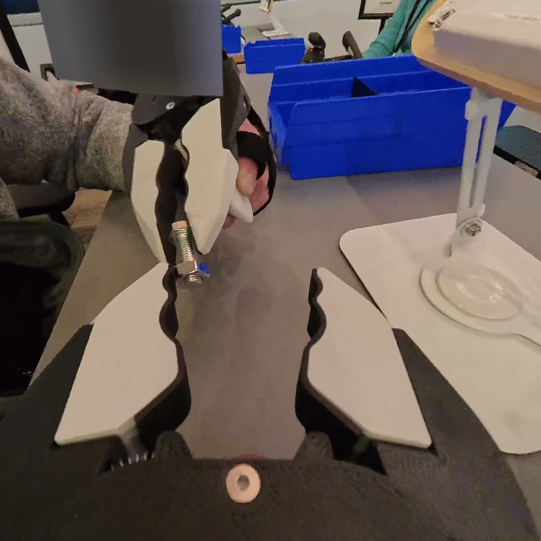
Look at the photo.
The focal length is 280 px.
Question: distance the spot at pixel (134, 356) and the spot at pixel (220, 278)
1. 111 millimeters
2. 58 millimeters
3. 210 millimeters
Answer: 3. 210 millimeters

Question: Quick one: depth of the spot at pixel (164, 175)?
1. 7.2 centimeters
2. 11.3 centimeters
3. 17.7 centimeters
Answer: 3. 17.7 centimeters

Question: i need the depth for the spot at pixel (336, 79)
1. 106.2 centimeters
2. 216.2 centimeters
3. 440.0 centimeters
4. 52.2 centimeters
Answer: 4. 52.2 centimeters

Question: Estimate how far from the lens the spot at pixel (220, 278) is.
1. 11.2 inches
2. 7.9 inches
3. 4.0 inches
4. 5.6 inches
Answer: 1. 11.2 inches

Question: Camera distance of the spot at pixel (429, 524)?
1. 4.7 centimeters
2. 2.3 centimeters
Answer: 1. 4.7 centimeters

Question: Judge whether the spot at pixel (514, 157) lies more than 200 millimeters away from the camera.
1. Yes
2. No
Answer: 1. Yes

